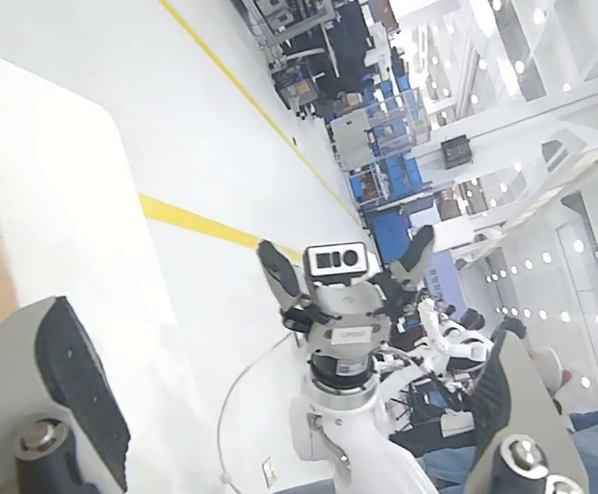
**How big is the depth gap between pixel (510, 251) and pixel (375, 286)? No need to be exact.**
7.7 m behind.

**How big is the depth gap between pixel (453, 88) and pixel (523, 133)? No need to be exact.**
1.1 m behind.

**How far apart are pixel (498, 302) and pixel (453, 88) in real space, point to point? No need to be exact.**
About 4.1 m.

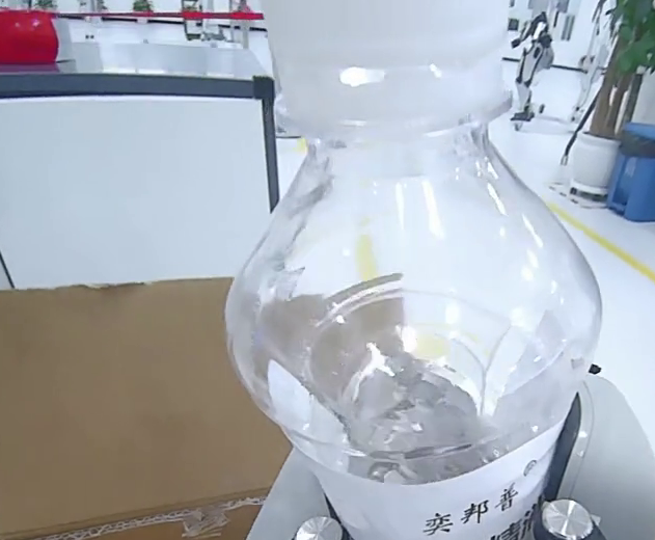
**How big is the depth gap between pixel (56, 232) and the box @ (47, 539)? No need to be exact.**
0.5 m behind.

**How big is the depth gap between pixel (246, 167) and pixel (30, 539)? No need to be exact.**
0.5 m behind.

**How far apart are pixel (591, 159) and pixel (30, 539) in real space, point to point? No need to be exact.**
About 3.7 m.

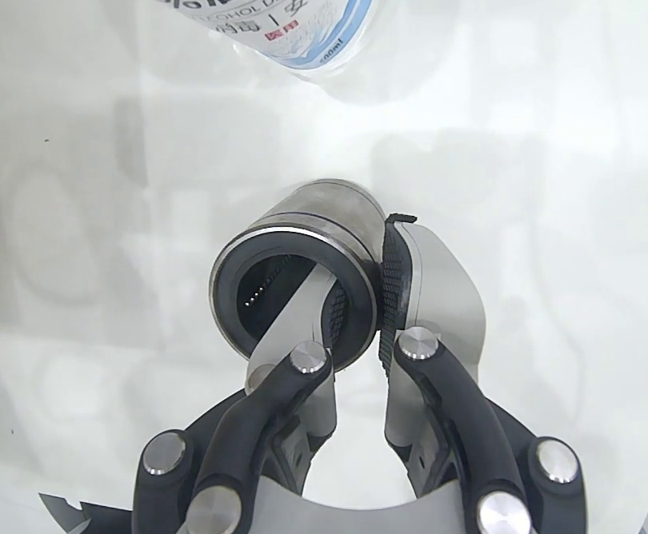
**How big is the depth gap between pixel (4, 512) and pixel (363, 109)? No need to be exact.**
1.0 m behind.

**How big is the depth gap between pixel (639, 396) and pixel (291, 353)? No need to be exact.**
0.1 m behind.

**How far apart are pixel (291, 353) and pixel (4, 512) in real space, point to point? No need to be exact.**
About 1.6 m.

